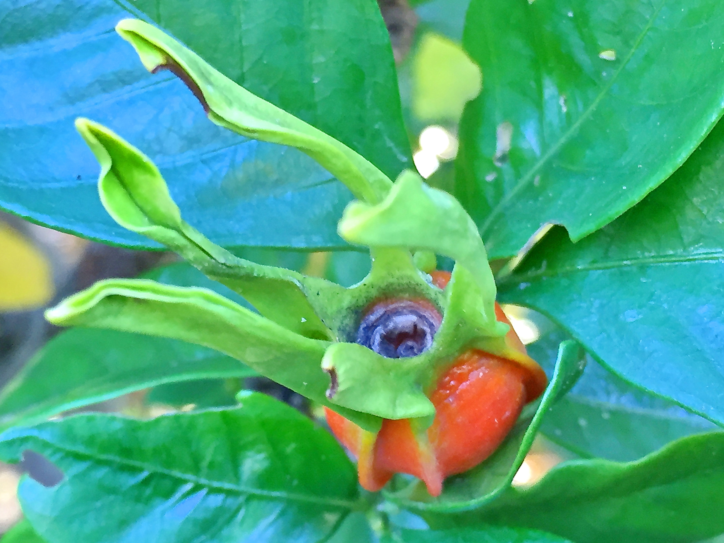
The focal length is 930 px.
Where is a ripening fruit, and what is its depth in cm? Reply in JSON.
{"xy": [454, 399], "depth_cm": 8.8}
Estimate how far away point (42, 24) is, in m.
0.10
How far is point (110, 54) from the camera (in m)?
0.11
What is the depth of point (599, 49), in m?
0.10
